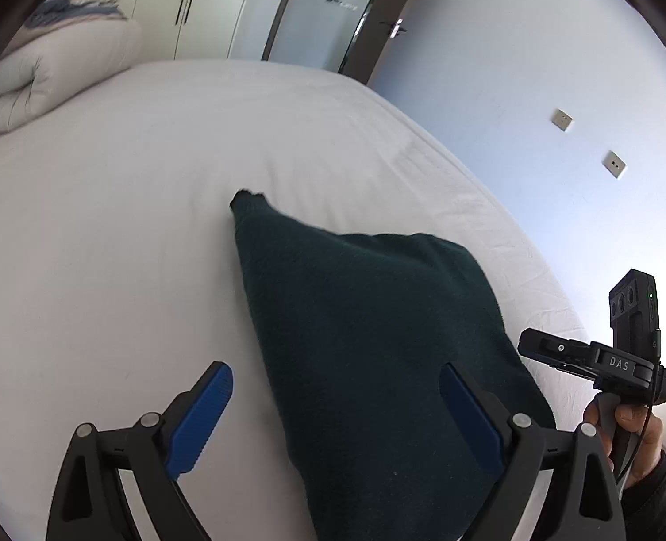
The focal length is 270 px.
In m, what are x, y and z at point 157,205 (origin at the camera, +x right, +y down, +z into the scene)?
(-0.184, -0.071, 0.238)

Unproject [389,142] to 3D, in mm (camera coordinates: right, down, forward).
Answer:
(118, -270, 520)

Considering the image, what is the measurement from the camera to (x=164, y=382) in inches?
5.70

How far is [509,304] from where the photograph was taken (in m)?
0.310

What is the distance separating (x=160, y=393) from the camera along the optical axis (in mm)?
139

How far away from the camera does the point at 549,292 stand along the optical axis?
0.357 metres

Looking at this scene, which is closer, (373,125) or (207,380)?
(207,380)

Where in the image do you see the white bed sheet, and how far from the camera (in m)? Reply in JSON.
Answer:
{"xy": [136, 201], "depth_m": 0.232}

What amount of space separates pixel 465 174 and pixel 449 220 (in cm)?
24.1

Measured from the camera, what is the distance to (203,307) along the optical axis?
0.624ft

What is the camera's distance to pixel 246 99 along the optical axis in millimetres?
499

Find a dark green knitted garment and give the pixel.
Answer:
[370, 334]

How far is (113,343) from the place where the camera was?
0.473 feet

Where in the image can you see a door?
(379,24)

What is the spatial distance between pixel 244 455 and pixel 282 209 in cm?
23.7

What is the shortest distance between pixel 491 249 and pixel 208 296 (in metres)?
0.394

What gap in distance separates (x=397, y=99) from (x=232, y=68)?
1.335 metres

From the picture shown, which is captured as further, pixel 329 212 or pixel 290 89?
pixel 290 89

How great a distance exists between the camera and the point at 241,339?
0.186m

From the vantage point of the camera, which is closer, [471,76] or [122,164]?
[122,164]
